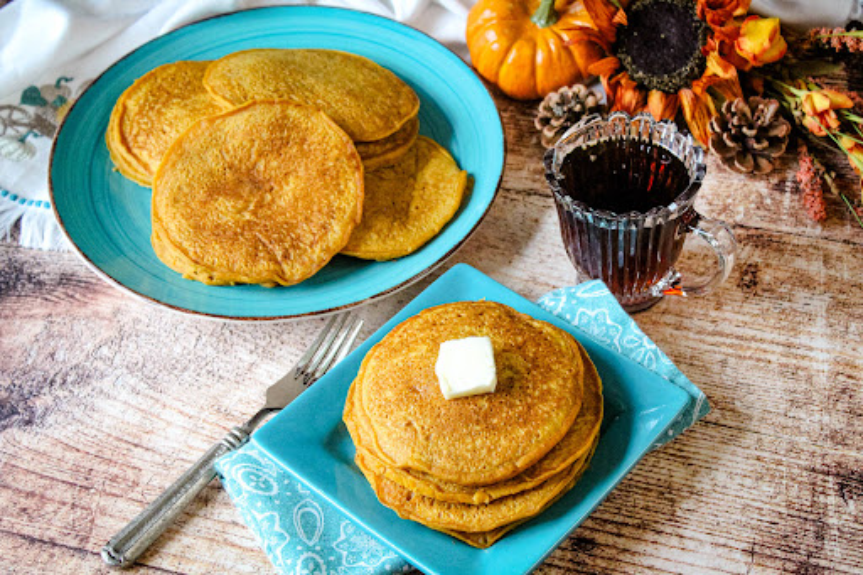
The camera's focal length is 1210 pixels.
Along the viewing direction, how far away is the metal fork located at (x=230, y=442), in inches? ~24.7 in
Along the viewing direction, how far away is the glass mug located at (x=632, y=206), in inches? ~27.0 in
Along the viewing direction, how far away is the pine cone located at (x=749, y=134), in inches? ~30.0 in
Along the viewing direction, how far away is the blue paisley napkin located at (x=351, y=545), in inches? ~23.1 in
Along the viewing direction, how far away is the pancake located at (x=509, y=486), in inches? ~22.0 in
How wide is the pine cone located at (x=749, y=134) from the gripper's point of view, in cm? ~5.0 cm
